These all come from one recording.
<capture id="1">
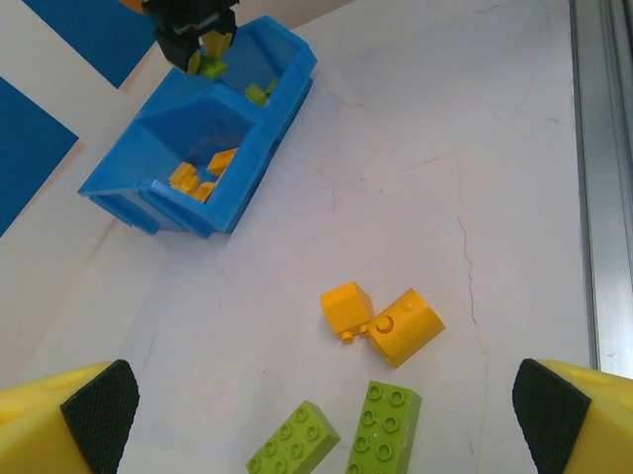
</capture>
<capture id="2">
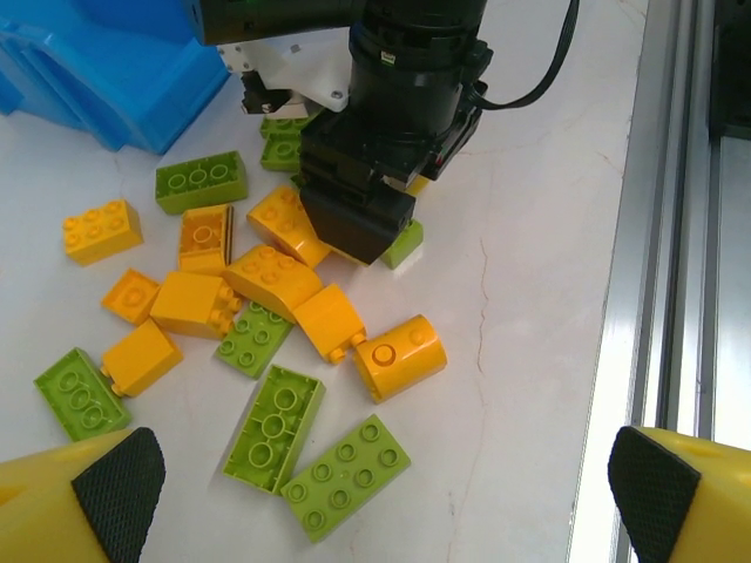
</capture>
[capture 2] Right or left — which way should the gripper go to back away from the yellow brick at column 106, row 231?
Right.
